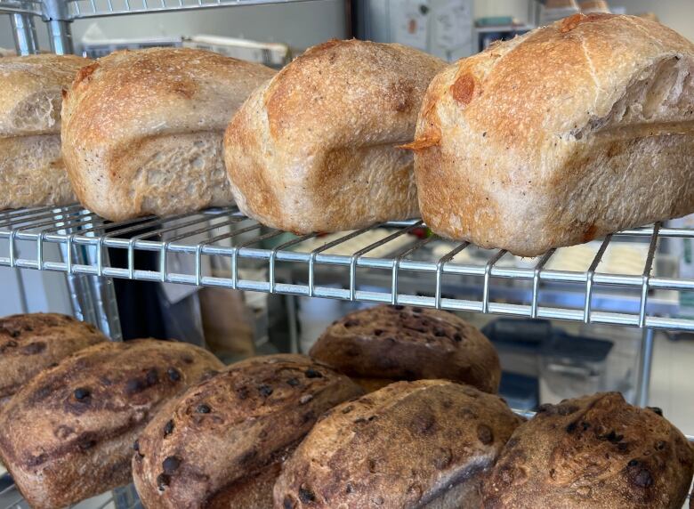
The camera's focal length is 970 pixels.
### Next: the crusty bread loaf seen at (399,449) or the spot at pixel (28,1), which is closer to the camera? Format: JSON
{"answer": "crusty bread loaf seen at (399,449)"}

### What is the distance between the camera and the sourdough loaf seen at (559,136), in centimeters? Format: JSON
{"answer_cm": 55.4}

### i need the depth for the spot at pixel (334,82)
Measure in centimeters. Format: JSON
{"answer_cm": 65.1}

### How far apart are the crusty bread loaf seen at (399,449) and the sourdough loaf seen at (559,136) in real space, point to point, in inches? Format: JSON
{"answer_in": 8.9}

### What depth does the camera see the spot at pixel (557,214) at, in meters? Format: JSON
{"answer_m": 0.585}

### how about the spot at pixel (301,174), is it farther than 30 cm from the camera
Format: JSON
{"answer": true}

